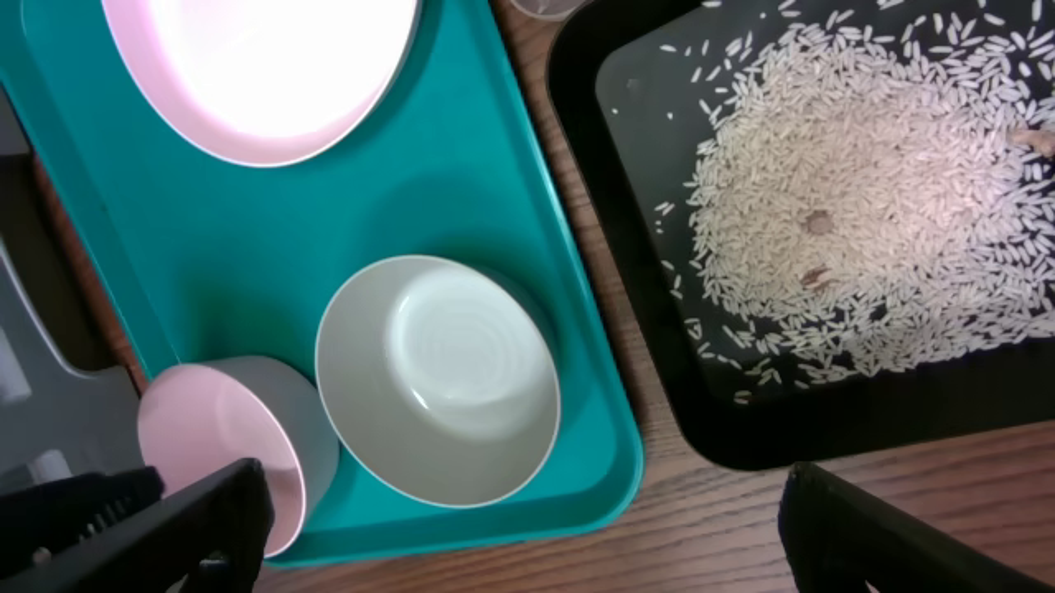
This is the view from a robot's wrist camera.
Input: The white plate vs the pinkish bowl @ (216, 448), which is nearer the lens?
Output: the white plate
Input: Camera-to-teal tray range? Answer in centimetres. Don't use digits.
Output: twenty-six centimetres
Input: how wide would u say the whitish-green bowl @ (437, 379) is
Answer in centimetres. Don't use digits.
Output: twelve centimetres
